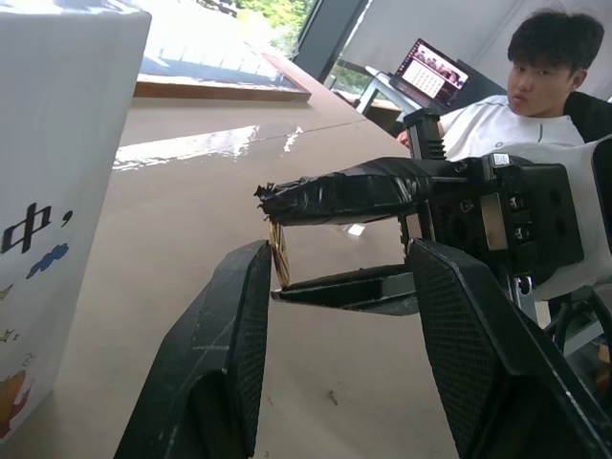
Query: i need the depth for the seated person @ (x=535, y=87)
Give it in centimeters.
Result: 96.5
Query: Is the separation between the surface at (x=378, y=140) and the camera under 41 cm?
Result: no
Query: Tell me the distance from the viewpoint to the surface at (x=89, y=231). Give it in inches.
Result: 3.7
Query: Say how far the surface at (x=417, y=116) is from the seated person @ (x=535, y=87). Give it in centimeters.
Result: 102.6
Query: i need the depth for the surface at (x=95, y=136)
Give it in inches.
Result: 3.0
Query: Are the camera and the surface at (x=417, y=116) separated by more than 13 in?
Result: no
